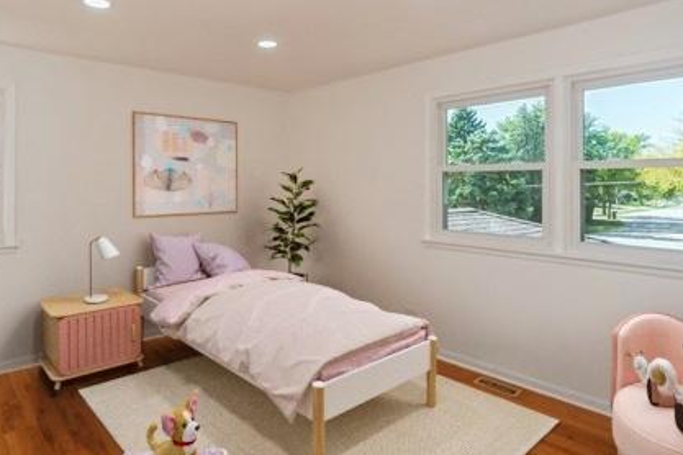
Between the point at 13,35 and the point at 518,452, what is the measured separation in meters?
3.89

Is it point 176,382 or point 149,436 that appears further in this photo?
point 176,382

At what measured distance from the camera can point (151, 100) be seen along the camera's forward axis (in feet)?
12.0

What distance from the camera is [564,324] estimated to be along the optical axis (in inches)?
125

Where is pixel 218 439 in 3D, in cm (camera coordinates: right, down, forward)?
(-68, 113, 247)

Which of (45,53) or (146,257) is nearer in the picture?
(45,53)

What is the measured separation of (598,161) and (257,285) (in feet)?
7.78

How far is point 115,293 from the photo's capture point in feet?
10.9

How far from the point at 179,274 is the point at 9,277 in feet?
4.03

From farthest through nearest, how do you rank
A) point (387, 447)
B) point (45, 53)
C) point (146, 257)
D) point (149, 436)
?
point (146, 257) > point (45, 53) > point (387, 447) > point (149, 436)

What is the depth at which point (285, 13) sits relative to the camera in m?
2.52

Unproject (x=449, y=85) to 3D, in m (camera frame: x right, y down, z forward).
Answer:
(0.81, -1.10, 3.54)

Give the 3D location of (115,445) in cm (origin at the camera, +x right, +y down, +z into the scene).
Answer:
(-120, 114, 232)

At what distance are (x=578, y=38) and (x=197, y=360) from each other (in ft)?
11.2

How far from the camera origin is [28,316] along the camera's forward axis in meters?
3.12

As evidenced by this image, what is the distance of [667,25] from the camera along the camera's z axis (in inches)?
105

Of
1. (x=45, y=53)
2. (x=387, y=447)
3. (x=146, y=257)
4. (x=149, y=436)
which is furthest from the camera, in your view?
(x=146, y=257)

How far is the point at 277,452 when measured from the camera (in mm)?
2388

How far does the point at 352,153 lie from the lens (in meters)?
4.23

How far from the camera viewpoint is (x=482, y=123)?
141 inches

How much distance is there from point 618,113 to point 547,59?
0.53m

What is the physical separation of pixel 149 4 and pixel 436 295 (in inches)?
115
